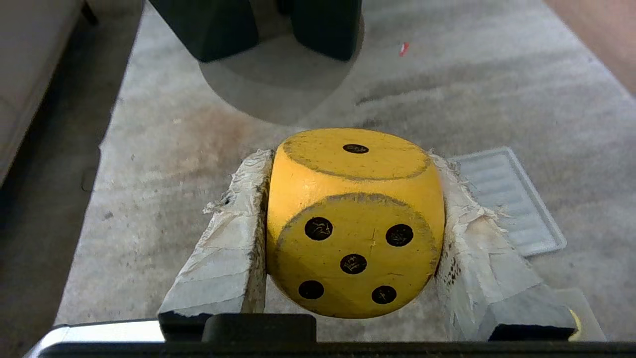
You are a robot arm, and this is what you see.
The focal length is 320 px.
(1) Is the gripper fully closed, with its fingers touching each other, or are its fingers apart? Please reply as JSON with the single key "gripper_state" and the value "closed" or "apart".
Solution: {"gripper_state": "apart"}
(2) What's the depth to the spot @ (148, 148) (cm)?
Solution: 97.5 cm
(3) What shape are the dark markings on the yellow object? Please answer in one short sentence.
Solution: The dark markings are round.
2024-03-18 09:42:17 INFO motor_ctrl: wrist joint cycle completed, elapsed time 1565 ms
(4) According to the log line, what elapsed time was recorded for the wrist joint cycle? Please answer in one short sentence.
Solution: The recorded elapsed time was 1565 ms.
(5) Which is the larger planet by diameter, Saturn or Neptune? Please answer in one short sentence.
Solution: Saturn is larger than Neptune by diameter.
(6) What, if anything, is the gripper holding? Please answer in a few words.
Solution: A large yellow die
